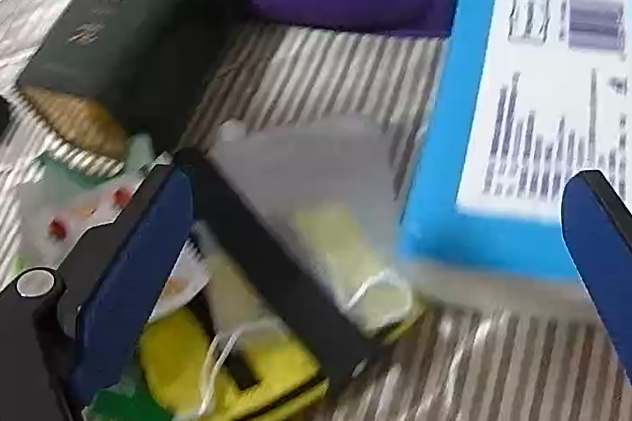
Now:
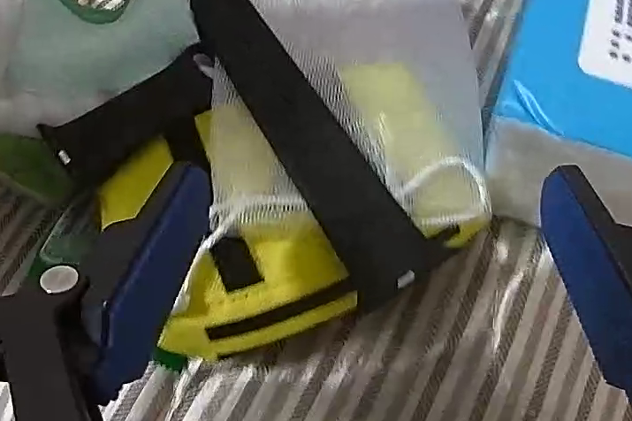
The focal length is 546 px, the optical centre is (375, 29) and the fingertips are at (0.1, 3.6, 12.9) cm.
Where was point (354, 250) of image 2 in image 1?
[321, 351]
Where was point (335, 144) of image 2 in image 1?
[294, 277]
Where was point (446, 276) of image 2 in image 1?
[403, 354]
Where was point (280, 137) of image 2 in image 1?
[256, 275]
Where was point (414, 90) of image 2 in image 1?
[349, 224]
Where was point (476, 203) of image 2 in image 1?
[405, 306]
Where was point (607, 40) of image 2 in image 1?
[482, 176]
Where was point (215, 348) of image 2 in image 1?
out of view
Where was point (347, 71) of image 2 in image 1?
[299, 217]
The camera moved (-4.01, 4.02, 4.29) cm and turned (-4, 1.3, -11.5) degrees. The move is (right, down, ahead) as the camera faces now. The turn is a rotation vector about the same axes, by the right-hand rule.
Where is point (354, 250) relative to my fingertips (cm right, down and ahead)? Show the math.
In image 1: (321, 351)
Lens distortion: too large to triangulate
Depth by eye ≈ 13.2 cm
Right of the camera ≈ -0.5 cm
Down from the camera ≈ 5.7 cm
From the fingertips = (right, down, depth) − fingertips = (-0.5, 5.7, 13.2) − (0.1, 3.6, 12.9) = (-0.6, 2.1, 0.3) cm
If I closed now, would that point be between the fingertips? no
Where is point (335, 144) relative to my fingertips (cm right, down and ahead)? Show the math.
In image 1: (294, 277)
Lens distortion: too large to triangulate
Depth by eye ≈ 15.2 cm
Right of the camera = (x − centre x) × depth ÷ focal length = (335 − 375) × 15.2 ÷ 546 = -1.1 cm
Down from the camera = (y − centre y) × depth ÷ focal length = (144 − 29) × 15.2 ÷ 546 = 3.2 cm
From the fingertips = (right, down, depth) − fingertips = (-1.1, 3.2, 15.2) − (0.1, 3.6, 12.9) = (-1.2, -0.4, 2.3) cm
If I closed now, would that point be between the fingertips? no
